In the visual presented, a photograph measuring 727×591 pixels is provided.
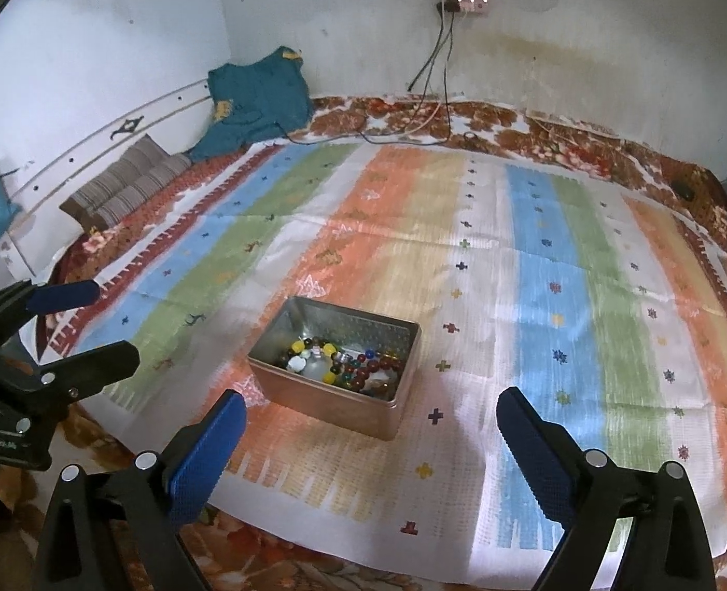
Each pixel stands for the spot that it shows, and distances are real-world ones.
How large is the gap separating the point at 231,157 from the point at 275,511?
916 millimetres

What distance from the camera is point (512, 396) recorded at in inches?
3.85

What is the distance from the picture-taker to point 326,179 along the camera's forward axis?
0.66 meters

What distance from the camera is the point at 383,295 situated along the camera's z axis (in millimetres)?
409

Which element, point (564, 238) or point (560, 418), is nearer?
point (560, 418)

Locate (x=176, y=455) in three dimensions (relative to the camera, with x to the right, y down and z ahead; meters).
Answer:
(-0.052, 0.043, 0.068)

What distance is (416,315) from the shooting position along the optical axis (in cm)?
38.0

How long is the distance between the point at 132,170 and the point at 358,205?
717 millimetres

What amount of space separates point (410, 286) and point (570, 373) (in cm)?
23.1

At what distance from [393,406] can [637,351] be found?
0.35 m

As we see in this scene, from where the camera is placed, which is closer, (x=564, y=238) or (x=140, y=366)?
(x=140, y=366)

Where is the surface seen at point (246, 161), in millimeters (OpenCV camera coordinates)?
(-331, -377, 797)

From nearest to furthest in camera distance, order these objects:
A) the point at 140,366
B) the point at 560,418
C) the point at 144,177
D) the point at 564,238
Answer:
the point at 560,418
the point at 140,366
the point at 564,238
the point at 144,177

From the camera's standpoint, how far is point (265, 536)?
18.9 cm

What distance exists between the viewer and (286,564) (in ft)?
0.52

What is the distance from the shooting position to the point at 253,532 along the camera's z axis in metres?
0.19

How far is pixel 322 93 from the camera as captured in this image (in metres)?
1.09
